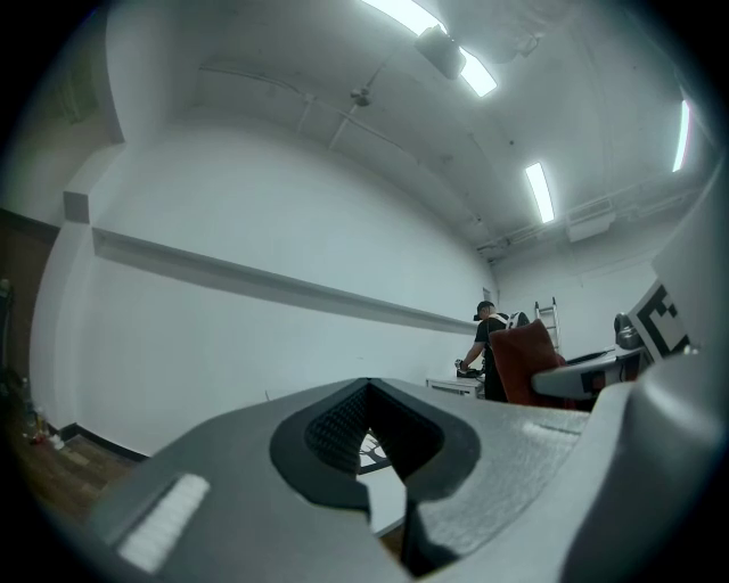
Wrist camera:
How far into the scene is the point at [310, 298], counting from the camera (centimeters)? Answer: 121.2
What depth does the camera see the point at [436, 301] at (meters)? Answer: 1.897
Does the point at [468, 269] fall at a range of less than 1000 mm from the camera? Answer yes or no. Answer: no
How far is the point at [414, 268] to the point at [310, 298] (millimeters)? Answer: 1124
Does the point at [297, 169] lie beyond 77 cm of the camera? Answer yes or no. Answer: yes
